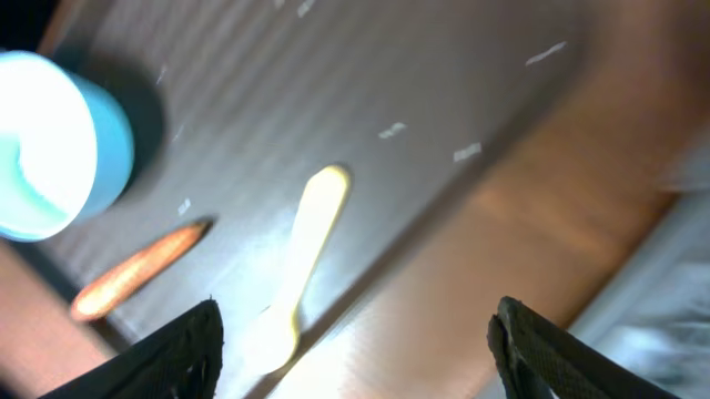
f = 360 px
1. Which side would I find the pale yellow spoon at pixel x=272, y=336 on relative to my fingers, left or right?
left
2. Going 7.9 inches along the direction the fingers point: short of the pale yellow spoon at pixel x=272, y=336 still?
No
